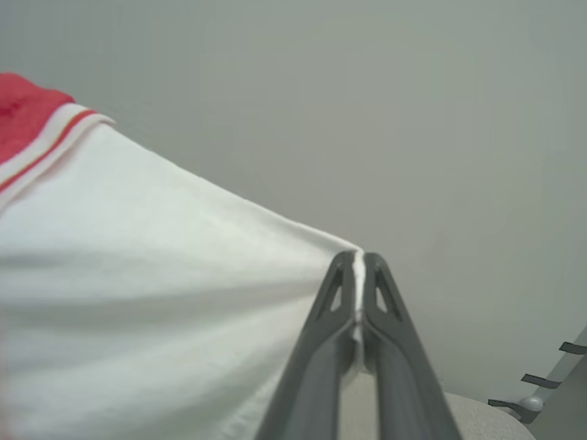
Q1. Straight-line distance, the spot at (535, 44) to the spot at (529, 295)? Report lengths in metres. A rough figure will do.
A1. 0.34m

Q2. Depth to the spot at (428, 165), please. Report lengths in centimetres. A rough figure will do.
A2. 45cm

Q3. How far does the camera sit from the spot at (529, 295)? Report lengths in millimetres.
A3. 495mm

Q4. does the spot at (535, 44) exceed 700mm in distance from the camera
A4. No

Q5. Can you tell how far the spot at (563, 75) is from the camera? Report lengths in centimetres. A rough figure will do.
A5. 36cm

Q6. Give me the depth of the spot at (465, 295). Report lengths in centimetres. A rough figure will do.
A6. 53cm

